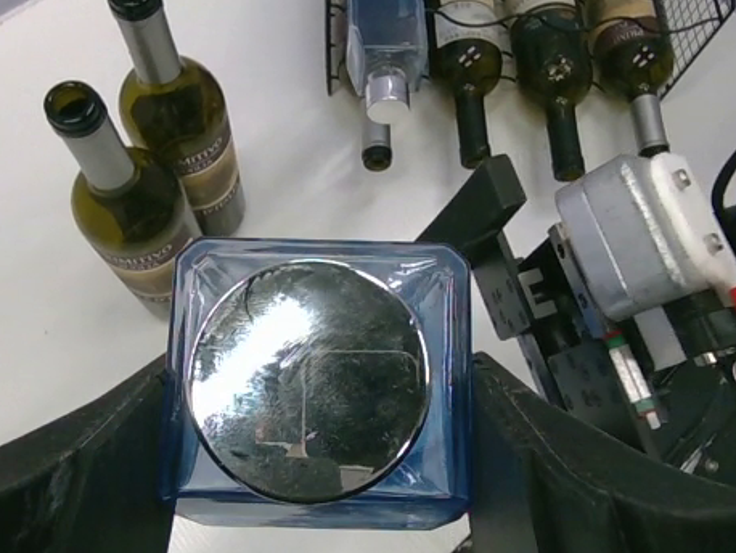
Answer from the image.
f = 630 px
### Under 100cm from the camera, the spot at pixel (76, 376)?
yep

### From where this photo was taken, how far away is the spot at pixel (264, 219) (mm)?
approximately 616mm

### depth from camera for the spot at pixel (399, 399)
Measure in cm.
approximately 10.9cm

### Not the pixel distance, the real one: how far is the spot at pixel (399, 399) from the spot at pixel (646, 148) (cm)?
approximately 59.5cm

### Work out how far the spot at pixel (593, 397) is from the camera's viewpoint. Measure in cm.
approximately 23.3cm

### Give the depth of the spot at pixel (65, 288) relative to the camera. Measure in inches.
approximately 22.6in

